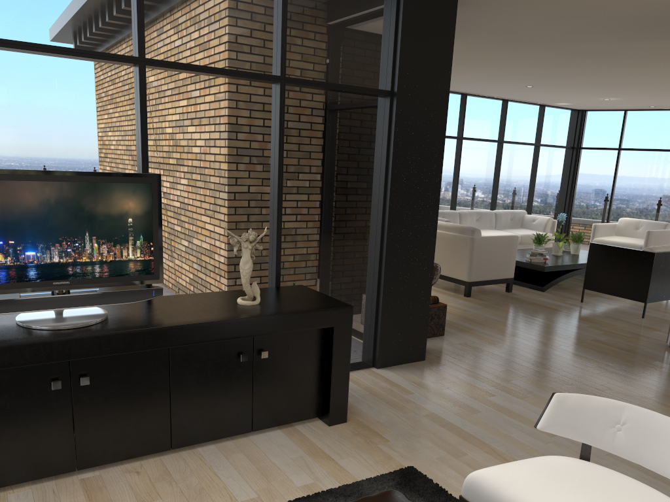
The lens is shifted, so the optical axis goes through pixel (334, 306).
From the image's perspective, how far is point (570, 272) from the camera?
7.88 metres

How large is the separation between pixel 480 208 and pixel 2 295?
29.0ft

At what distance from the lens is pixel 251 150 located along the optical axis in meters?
3.64

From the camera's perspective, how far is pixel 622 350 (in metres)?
5.28

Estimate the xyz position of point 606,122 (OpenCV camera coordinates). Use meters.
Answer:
(5.13, -3.48, 10.92)

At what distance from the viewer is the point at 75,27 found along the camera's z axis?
2979 mm

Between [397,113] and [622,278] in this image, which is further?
[622,278]

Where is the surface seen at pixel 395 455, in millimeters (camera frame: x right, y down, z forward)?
(332, 822, 3169)

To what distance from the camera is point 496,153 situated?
10.2 metres

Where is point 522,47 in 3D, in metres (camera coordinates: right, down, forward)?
(1.86, -2.57, 5.72)

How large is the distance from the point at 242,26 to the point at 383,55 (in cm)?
104

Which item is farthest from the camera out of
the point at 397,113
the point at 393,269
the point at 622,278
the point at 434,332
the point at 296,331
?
the point at 622,278

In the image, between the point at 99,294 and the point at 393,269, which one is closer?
the point at 99,294

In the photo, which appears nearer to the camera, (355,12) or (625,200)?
(355,12)

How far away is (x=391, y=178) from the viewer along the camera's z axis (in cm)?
414

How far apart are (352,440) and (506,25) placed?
377 centimetres

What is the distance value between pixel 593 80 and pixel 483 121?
2.54 meters

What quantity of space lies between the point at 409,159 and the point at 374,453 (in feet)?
7.08

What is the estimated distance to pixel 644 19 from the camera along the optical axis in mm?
4480

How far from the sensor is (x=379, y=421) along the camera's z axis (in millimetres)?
3576

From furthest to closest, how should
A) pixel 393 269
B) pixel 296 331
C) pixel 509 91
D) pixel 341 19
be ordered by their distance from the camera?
pixel 509 91 → pixel 393 269 → pixel 341 19 → pixel 296 331

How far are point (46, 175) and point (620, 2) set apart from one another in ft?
12.9

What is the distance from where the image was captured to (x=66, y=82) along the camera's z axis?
3.02 m
